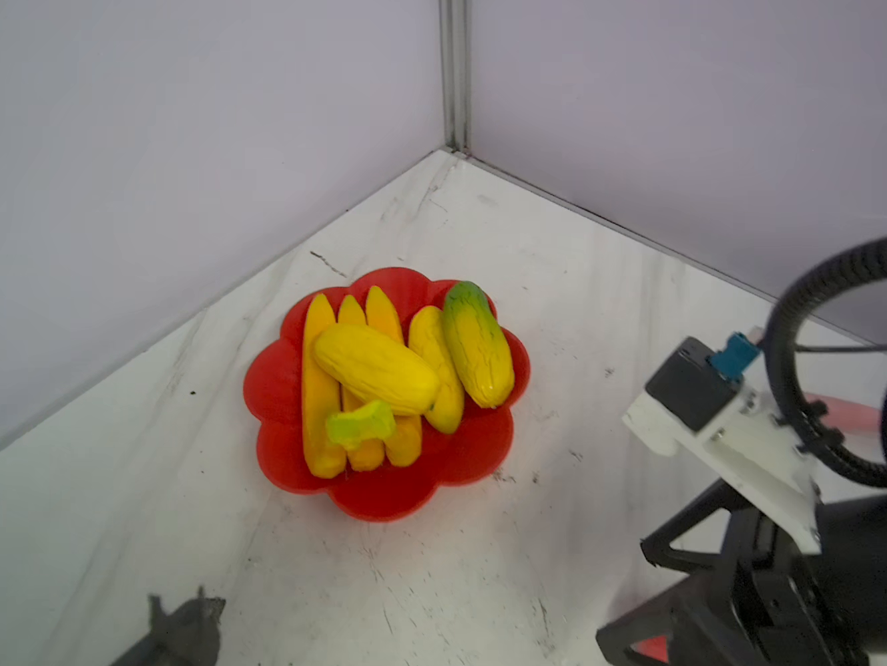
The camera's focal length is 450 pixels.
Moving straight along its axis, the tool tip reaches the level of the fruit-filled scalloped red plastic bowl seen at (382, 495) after 0.213 metres.
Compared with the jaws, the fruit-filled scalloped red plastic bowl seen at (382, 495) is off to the left.
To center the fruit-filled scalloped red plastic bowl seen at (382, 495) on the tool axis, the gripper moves 0.045 metres left and 0.150 metres down.
